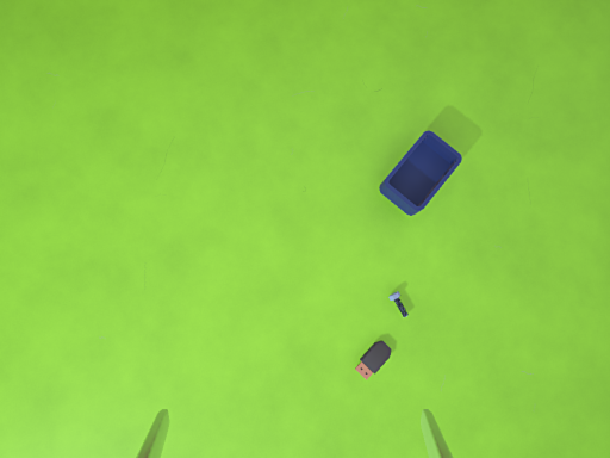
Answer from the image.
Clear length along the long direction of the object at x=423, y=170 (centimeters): 6
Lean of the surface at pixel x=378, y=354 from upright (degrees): 89
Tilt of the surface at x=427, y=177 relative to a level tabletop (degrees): 0
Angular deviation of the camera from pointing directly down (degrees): 9
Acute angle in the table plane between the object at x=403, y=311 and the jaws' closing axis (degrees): 61
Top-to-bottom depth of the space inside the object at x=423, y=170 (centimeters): 2
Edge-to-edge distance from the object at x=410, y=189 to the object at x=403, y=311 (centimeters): 7
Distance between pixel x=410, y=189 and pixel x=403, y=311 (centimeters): 12
